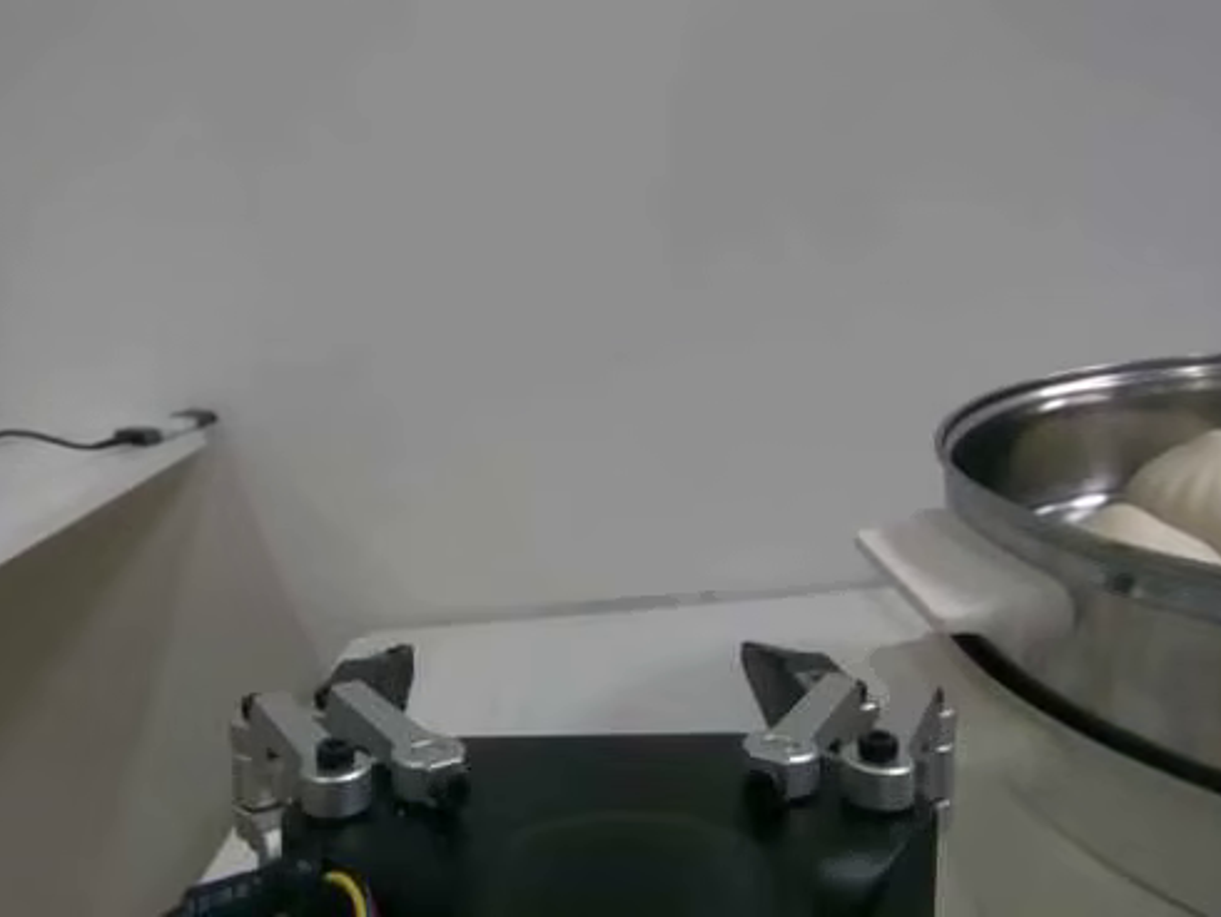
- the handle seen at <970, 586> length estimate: 3 in
